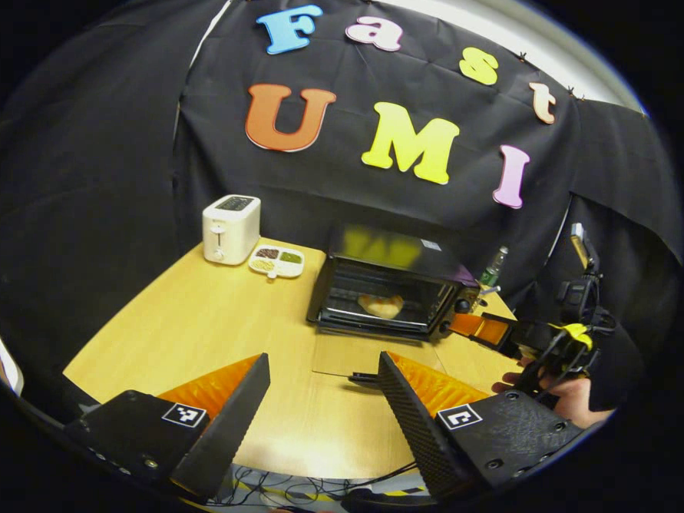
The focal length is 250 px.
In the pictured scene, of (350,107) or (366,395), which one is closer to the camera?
(366,395)

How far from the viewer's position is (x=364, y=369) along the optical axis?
39.4 centimetres

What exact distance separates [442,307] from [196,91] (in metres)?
1.023

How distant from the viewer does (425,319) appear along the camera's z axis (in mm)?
492

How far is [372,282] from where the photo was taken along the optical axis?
56.1cm

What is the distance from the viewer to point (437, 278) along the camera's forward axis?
409 millimetres

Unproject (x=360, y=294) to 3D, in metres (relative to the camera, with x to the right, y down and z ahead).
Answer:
(0.040, 0.093, 0.523)

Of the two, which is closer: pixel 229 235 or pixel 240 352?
pixel 240 352

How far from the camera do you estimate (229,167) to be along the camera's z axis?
707 mm

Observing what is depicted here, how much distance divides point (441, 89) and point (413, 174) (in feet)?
1.329

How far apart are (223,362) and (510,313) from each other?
803 mm

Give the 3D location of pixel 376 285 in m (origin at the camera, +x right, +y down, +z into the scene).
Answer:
(0.079, 0.074, 0.552)

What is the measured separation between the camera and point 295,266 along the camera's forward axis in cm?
62.1

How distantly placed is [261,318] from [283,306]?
61 millimetres

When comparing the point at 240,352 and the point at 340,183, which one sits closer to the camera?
the point at 240,352

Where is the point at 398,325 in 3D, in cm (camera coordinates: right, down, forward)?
(11.5, 15.9, 47.4)

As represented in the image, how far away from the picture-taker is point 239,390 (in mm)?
91

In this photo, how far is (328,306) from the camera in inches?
18.67

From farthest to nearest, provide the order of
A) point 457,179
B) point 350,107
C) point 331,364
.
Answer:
point 457,179, point 350,107, point 331,364

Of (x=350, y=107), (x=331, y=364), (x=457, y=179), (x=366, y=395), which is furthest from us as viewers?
(x=457, y=179)

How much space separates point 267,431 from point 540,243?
45.28 inches

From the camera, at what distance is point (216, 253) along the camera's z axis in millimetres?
540

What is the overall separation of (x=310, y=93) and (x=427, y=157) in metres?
0.468
